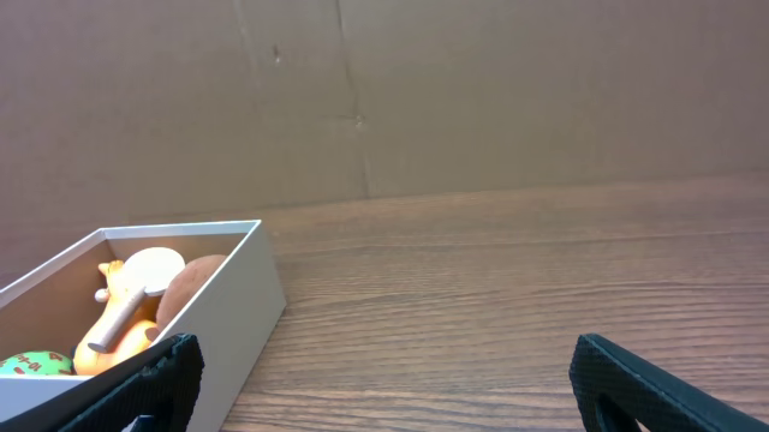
Q1. What's the remaining forward stroke to the brown plush toy at [201, 268] (cm)?
A1. 21.0 centimetres

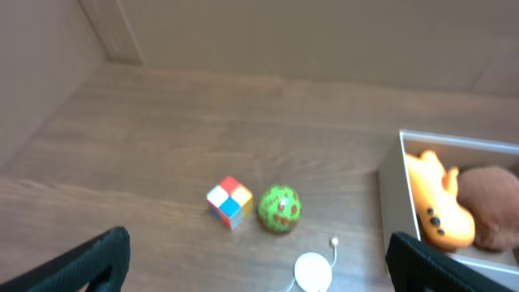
Q2. What's the remaining forward stroke to the multicoloured cube (cm)?
A2. 25.2 centimetres

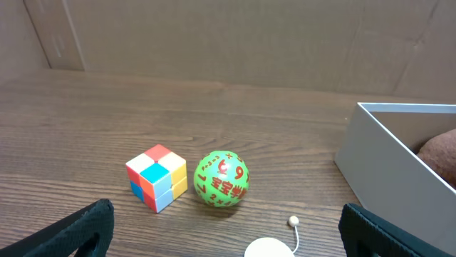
Q3. What's the remaining forward stroke to the multicoloured cube (cm)?
A3. 14.4 centimetres

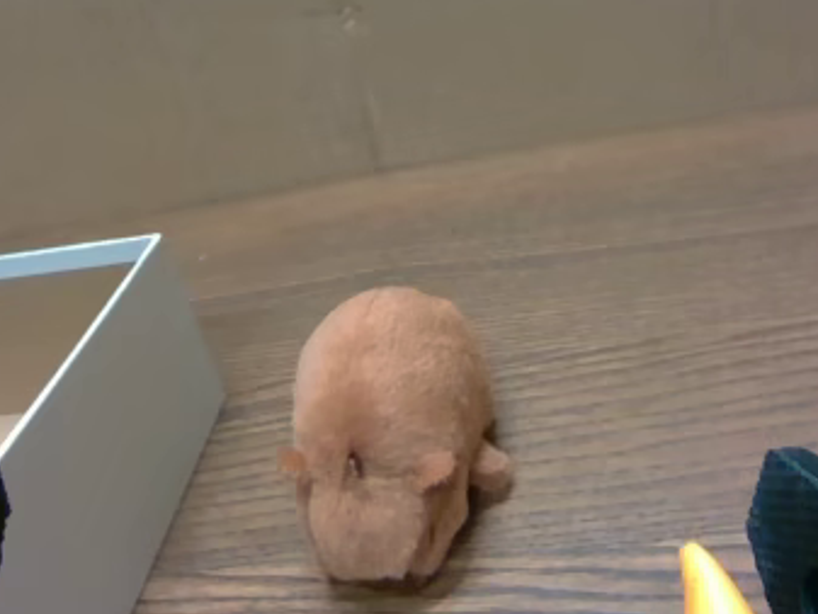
Q4. What's the remaining forward stroke to the brown plush toy (cm)?
A4. 13.9 centimetres

